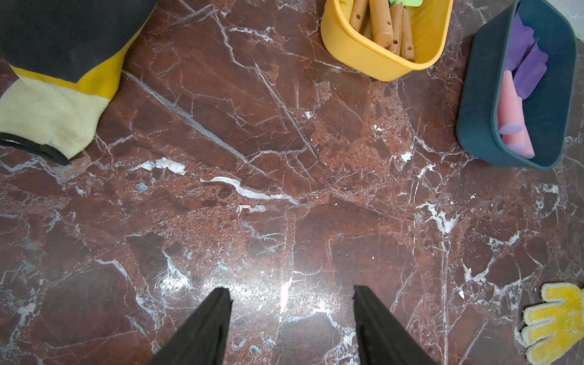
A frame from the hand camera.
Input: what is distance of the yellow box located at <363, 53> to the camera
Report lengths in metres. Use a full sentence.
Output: The yellow box located at <363, 53> is at a depth of 0.255 m.
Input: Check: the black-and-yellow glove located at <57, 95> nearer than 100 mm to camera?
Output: no
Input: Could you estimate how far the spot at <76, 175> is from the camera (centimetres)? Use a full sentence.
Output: The spot at <76, 175> sits 21.3 cm from the camera.
